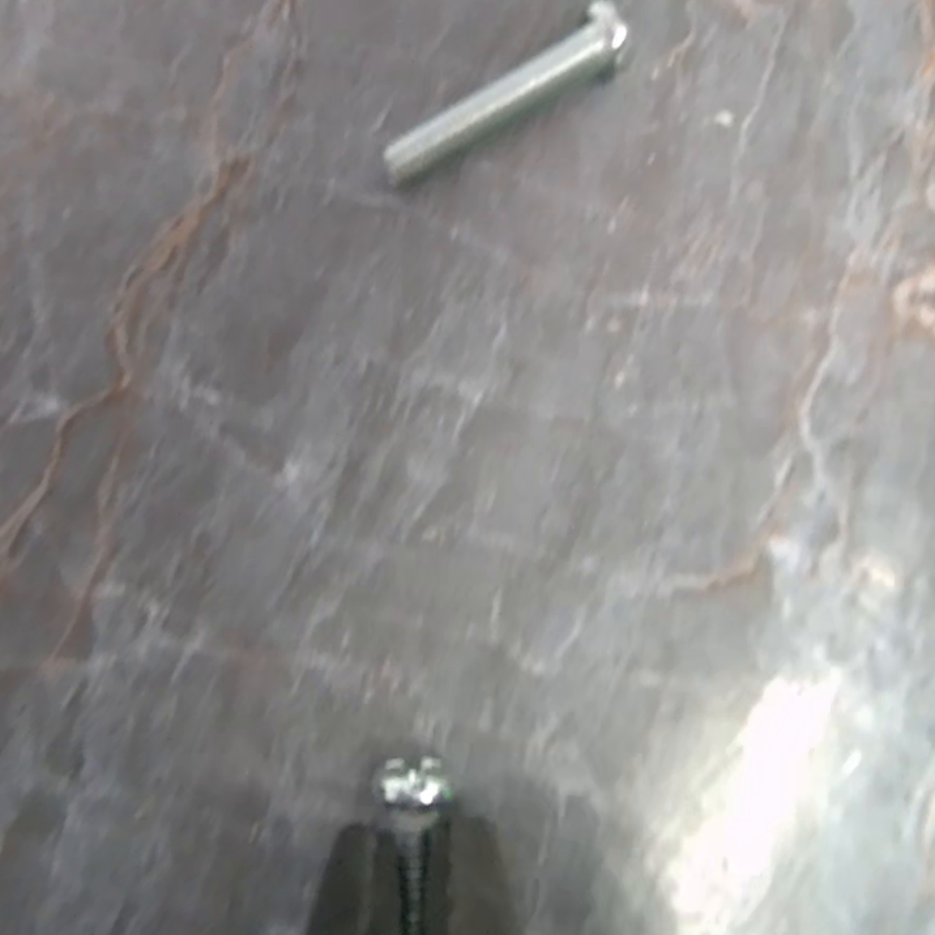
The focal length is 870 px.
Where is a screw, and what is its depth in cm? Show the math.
Pixel: (588, 52)
Endpoints: (393, 182), (623, 23)
Apparent span = sqrt((623 - 393)^2 + (182 - 23)^2) = 280 px
Physical span ≈ 3.4 cm
Depth = focal length * physical span / apparent span = 870 * 3.4 / 280 = 10.6 cm
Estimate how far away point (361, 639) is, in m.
0.104
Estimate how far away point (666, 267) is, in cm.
11.1
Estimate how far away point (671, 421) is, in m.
0.108
